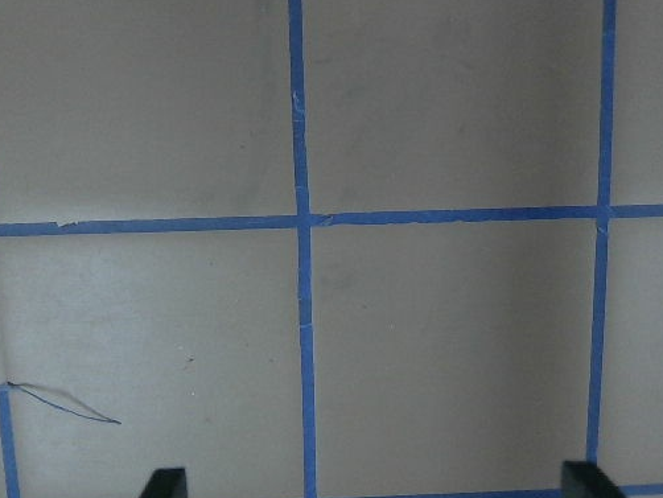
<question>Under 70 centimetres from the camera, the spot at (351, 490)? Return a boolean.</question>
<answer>True</answer>
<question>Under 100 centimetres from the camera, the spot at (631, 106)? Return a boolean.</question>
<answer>True</answer>
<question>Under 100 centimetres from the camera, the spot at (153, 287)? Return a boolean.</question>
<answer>True</answer>
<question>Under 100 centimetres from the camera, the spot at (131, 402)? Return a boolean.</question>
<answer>True</answer>
